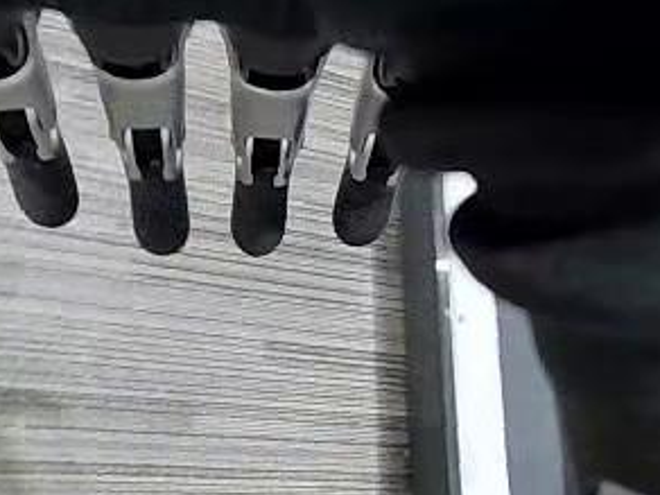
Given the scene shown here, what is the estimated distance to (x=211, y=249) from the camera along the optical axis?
637 millimetres

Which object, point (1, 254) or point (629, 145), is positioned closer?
point (629, 145)

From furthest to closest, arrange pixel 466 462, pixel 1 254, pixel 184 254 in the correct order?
1. pixel 184 254
2. pixel 1 254
3. pixel 466 462

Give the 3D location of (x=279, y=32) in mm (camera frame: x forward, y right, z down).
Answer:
(89, -6, -25)

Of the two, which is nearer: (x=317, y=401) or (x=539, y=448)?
(x=539, y=448)

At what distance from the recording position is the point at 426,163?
0.072 m

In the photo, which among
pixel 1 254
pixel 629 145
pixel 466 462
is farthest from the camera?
pixel 1 254

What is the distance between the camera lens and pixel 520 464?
0.504 m

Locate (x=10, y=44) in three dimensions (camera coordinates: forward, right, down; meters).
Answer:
(0.112, -0.050, -0.031)

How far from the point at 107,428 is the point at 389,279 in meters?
0.312

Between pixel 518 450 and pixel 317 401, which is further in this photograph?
pixel 317 401

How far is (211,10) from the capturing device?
0.278ft

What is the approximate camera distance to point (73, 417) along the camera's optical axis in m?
0.536

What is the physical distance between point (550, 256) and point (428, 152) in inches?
0.58

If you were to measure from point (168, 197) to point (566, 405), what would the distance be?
0.121 metres

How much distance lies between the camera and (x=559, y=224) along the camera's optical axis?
6.4 centimetres

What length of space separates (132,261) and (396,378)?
27.3 cm

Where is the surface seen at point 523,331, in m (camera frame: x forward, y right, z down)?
(0.542, 0.143, 0.064)

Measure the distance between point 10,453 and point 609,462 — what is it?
53.1 cm

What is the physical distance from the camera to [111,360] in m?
0.564

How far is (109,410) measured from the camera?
0.550 m

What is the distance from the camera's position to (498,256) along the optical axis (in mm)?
69

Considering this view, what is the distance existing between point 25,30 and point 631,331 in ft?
0.324
